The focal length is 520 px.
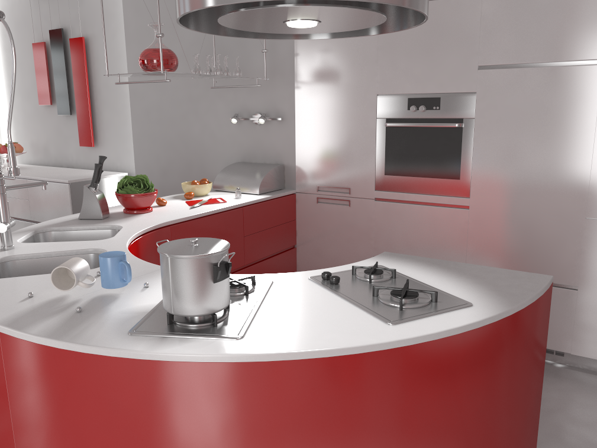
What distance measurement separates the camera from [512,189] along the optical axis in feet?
9.56

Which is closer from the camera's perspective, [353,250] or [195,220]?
[195,220]

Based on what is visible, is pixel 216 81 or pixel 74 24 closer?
pixel 216 81

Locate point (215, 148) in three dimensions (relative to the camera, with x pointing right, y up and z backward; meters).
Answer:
(-0.64, 0.57, -4.01)

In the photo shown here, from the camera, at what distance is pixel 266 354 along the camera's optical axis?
1219 millimetres

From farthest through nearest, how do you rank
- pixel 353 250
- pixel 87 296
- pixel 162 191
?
pixel 162 191
pixel 353 250
pixel 87 296

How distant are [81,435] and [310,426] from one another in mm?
587

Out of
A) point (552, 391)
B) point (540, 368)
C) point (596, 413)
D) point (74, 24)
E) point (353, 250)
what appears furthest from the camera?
point (74, 24)

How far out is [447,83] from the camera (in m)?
3.00

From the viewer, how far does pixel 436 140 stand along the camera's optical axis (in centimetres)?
309

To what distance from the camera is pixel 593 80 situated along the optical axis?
8.59ft

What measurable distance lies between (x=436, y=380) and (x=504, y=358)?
274mm

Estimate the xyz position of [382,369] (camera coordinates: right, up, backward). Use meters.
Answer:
(0.21, -0.36, -1.28)

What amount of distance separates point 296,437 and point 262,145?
273 centimetres

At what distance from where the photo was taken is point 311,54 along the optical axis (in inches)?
135

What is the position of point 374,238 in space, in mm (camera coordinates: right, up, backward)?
(499, -97, -3428)

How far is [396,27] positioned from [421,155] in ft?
5.58

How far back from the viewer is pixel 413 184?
3220 mm

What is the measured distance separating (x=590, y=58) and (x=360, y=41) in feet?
4.17

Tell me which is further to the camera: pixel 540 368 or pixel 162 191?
pixel 162 191

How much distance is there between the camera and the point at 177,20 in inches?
51.3

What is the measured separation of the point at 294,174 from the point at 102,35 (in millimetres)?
2466

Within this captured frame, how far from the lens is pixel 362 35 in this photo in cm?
163
